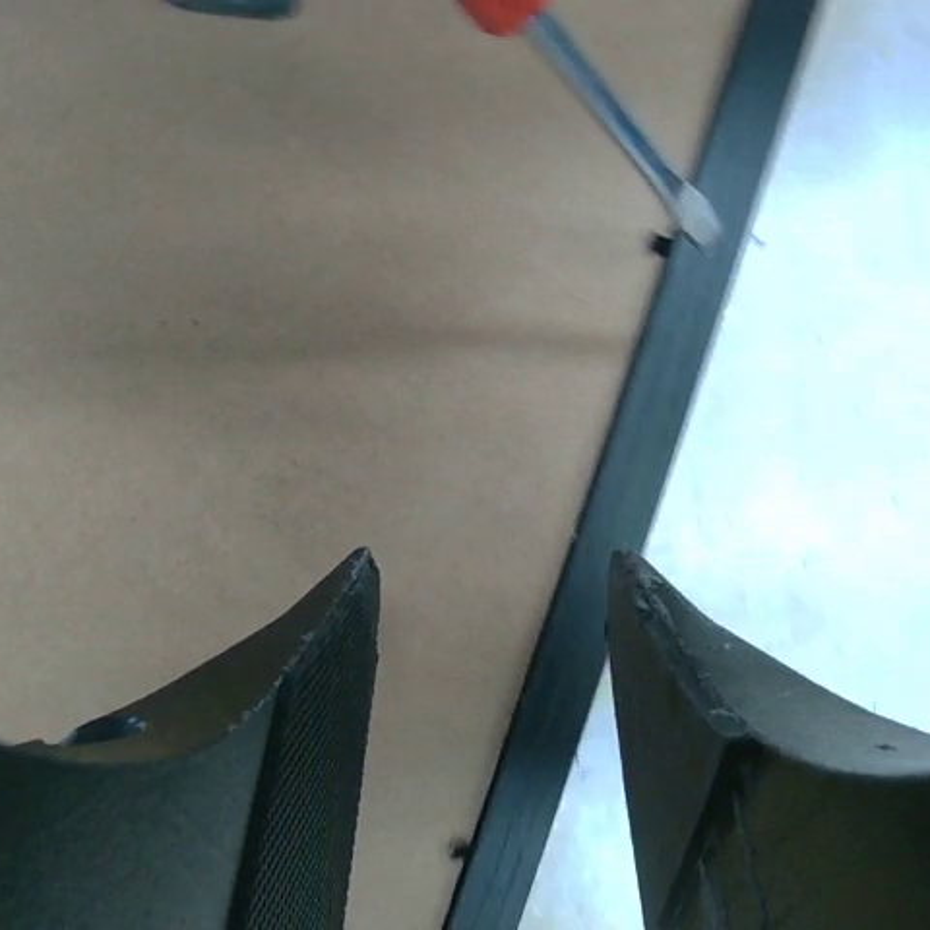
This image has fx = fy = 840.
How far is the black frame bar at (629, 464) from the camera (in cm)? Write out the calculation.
Actual size ≈ 1.6 cm
Opposite edges: (602, 455), (666, 477)
Size in pixels = √((666 - 602)² + (477 - 455)²) = 68 px
Distance = focal length · actual size / size in pixels = 840 · 1.6 / 68 = 19.8 cm
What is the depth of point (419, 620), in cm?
19.9
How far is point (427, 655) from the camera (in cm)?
19.9
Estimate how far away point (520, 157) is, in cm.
19.4
